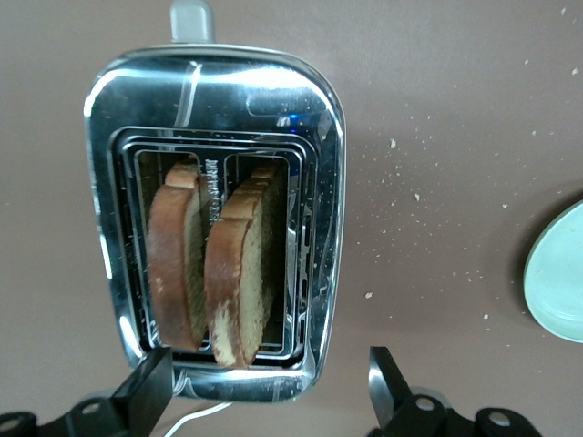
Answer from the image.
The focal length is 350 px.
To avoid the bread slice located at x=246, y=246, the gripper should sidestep right.
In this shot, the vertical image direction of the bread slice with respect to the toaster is down.
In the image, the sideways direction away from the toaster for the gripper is right.
